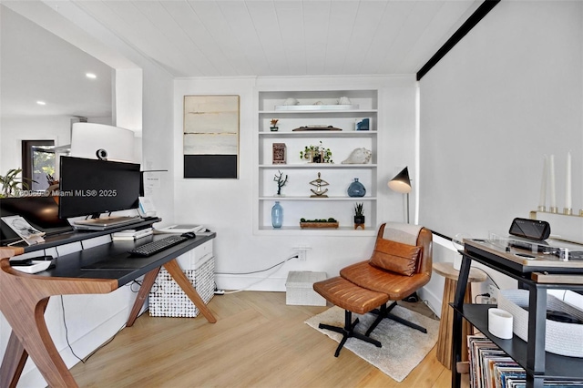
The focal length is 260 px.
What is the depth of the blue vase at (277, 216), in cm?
310.7
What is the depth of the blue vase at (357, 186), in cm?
303.3
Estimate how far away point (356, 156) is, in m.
3.000
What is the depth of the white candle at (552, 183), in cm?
103.1
